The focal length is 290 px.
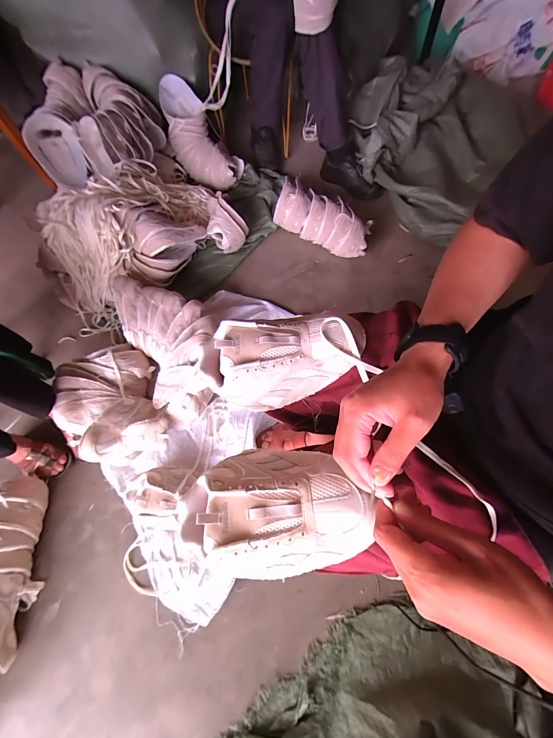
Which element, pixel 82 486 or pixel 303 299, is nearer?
pixel 82 486

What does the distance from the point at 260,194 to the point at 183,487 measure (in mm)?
1164

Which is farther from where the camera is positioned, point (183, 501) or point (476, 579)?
point (183, 501)

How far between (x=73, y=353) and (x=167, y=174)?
821mm

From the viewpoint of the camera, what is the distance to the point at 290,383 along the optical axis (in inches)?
16.09

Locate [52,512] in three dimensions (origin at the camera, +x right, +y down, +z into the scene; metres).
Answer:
(-0.627, 0.402, 0.803)

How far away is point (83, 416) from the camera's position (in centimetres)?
74.9

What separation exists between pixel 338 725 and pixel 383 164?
1594 mm

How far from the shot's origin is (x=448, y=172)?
3.121 ft

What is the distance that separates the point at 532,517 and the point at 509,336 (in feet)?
0.684

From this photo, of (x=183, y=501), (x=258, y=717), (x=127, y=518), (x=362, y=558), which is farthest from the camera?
(x=127, y=518)

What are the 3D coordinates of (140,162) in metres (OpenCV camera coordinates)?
(-0.482, -0.730, 1.014)

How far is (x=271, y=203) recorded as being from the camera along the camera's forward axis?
1.249 meters

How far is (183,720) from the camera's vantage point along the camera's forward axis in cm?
61.3

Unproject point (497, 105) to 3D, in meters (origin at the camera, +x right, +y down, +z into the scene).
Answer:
(0.796, -0.951, 1.036)

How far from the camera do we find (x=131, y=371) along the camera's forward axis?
0.836 m

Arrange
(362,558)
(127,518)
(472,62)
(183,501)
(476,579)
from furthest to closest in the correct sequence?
(472,62) > (127,518) > (183,501) > (362,558) > (476,579)

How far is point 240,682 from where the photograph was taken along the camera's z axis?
0.627 meters

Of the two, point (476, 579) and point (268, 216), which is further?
point (268, 216)

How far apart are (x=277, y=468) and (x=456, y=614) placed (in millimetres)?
209

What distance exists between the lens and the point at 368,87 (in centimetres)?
112.8

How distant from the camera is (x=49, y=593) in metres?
0.724

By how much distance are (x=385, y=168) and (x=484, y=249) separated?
103.4 cm
